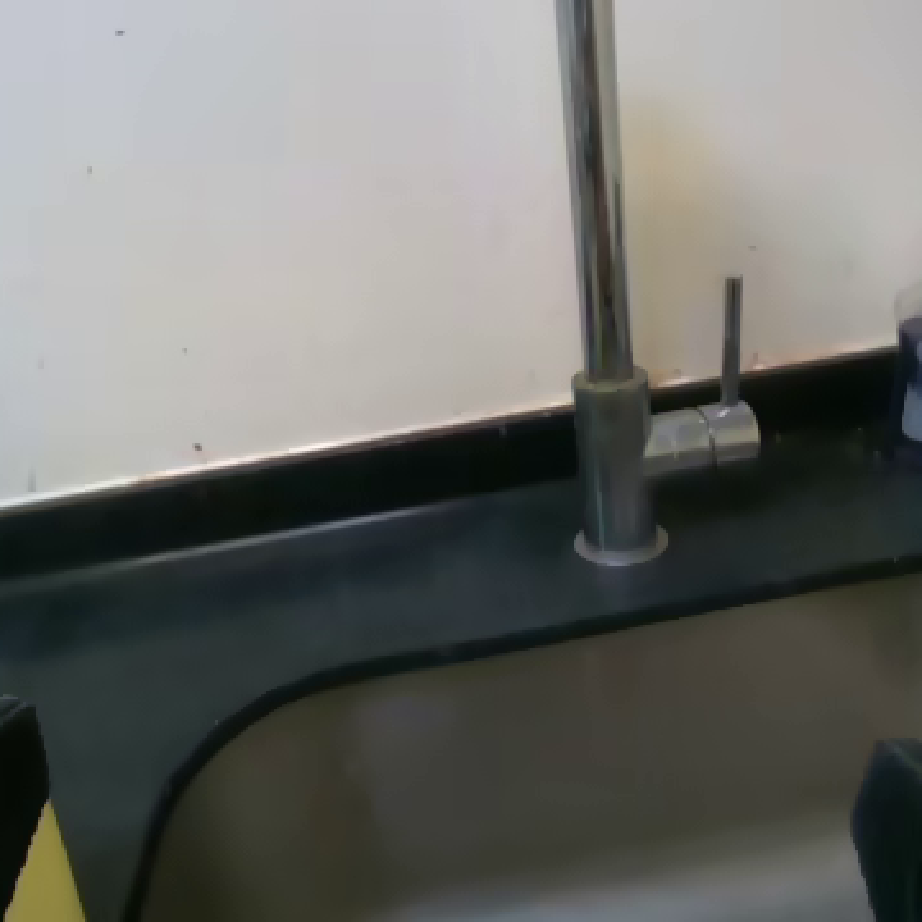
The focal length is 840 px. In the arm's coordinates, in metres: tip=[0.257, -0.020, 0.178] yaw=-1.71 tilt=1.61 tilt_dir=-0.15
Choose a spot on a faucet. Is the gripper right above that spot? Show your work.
Faucet: pixel (595, 283)
Spot straight below the gripper: below the image
Gap right in the image ~ 0.059 m
Gap up in the image ~ 0.329 m
Image right, in the arm's axes = (cos(yaw), sin(yaw)) = (cos(-1.71), sin(-1.71)) = (-0.139, -0.990)
Image up, in the arm's axes = (-sin(yaw), cos(yaw)) = (0.990, -0.139)
Move = gap right * image right + gap up * image up = 0.059 * (-0.139, -0.990) + 0.329 * (0.990, -0.139) = (0.318, -0.104) m
Goal = tip + move = (0.257, -0.020) + (0.318, -0.104) = (0.575, -0.124) m
Length of the move = sqrt(0.318**2 + (-0.104)**2) = 0.335 m
Lined up (within 0.02 m)? 0.335 >= 0.02, so no
